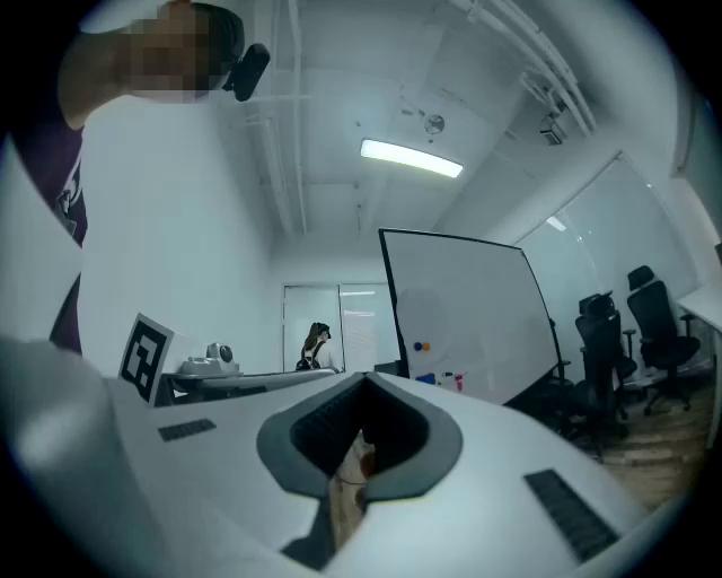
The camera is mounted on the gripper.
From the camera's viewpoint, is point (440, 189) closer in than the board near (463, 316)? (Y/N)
N.
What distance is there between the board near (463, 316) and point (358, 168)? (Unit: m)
2.49 meters.
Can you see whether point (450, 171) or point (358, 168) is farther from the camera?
Point (358, 168).
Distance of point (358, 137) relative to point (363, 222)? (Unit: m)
1.55 meters.
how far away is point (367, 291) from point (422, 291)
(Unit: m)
2.28 meters.
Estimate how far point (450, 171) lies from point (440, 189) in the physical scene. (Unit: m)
1.17 meters.
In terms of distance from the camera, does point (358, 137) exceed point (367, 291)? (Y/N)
N.
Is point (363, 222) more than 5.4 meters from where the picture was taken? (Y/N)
N.
